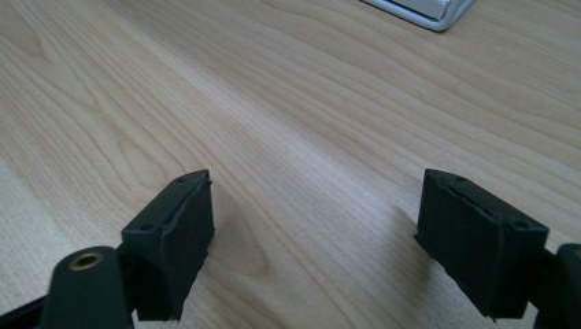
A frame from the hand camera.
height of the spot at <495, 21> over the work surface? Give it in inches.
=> 0 inches
